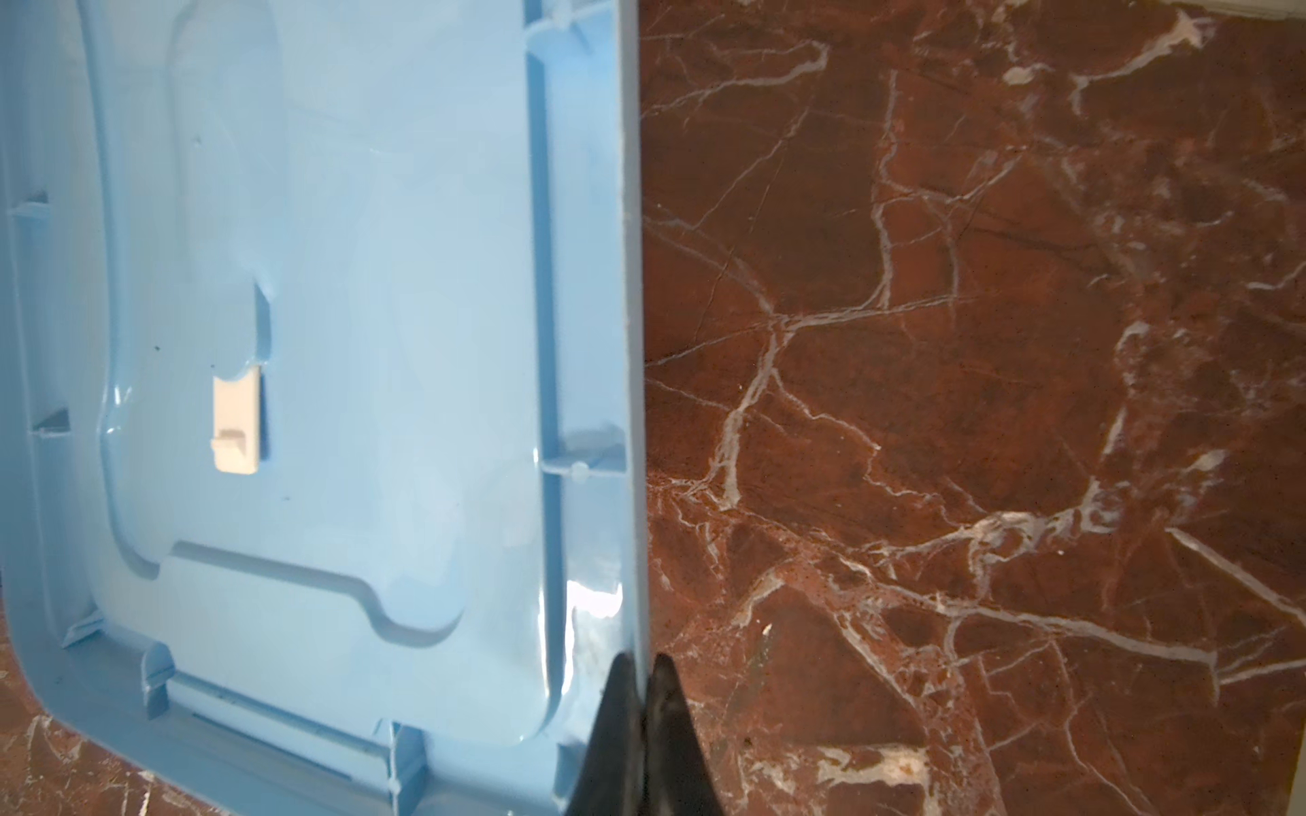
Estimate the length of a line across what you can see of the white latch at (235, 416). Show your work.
Physical span ≈ 2.8 cm
Edges: (235, 473), (236, 380)
Span in pixels = √((236 − 235)² + (473 − 380)²) = 93 px
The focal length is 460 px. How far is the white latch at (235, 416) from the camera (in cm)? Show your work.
Depth = focal length × physical span / span in pixels = 460 × 2.8 / 93 = 13.8 cm
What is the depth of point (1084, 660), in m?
0.209
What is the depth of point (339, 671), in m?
0.134
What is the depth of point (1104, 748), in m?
0.210
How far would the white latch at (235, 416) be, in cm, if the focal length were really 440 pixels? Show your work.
Depth = focal length × physical span / span in pixels = 440 × 2.8 / 93 = 13.2 cm
